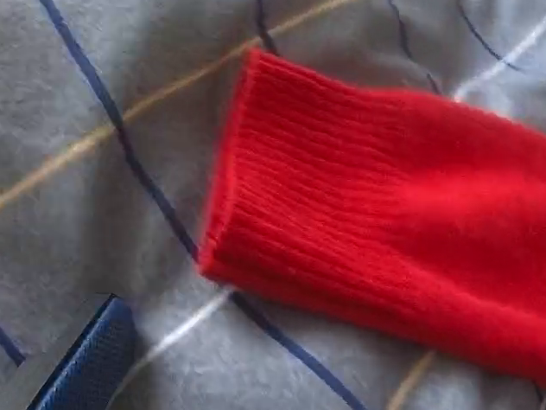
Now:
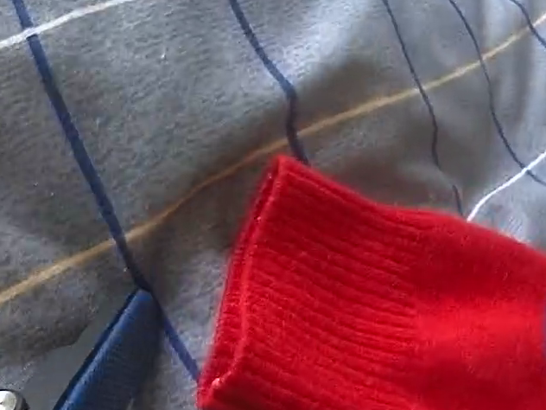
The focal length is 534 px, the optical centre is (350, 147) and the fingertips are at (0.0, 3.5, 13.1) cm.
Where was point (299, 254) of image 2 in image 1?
[281, 133]
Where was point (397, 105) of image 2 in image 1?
[358, 2]
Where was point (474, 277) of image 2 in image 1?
[458, 150]
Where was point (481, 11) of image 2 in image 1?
out of view
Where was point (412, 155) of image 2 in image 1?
[380, 45]
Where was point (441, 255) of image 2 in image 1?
[422, 131]
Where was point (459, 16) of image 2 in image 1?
out of view
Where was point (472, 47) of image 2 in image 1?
out of view
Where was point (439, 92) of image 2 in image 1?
out of view
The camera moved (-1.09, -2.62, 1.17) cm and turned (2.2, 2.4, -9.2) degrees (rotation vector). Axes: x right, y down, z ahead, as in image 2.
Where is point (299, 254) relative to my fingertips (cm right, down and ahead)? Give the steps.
Match in image 1: (281, 133)
Lens distortion: small
Without the rotation = (281, 133) rotated by (-2.2, -2.4, 9.2) degrees = (260, 141)
Disparity in y = 141 - 254 = -113 px
Pixels from centre = 141 - 147 = -6 px
Depth = (focal length * move down - pixels from centre * move ahead) / disparity = (534 * (-2.62) - (-6) * 1.17) / (-113) = (-1399.08 - (-7.02)) / (-113) = -1392.06 / (-113) = 12.3 cm
Right of the camera = (x - centre x) * depth / focal length = (299 - 350) * 12.3 / 534 = -1.2 cm
Down from the camera = (y - centre y) * depth / focal length = (254 - 147) * 12.3 / 534 = 2.5 cm
Offset = (right, down, depth) - fingertips = (-1.2, 2.5, 12.3) - (0.0, 3.5, 13.1) = (-1.2, -1.0, -0.8) cm
Between the fingers? maybe
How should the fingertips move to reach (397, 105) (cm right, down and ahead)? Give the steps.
Match in image 1: (358, 2)
Lens distortion: small
Without the rotation = (358, 2) rotated by (-2.2, -2.4, 9.2) degrees = (357, 25)
Disparity in y = 25 - 105 = -80 px
Pixels from centre = 25 - 147 = -122 px
Depth = (focal length * move down - pixels from centre * move ahead) / disparity = (534 * (-2.62) - (-122) * 1.17) / (-80) = (-1399.08 - (-142.74)) / (-80) = -1256.34 / (-80) = 15.7 cm
Right of the camera = (x - centre x) * depth / focal length = (397 - 350) * 15.7 / 534 = 1.4 cm
Down from the camera = (y - centre y) * depth / focal length = (105 - 147) * 15.7 / 534 = -1.2 cm
Offset = (right, down, depth) - fingertips = (1.4, -1.2, 15.7) - (0.0, 3.5, 13.1) = (1.4, -4.7, 2.6) cm
Between the fingers? no
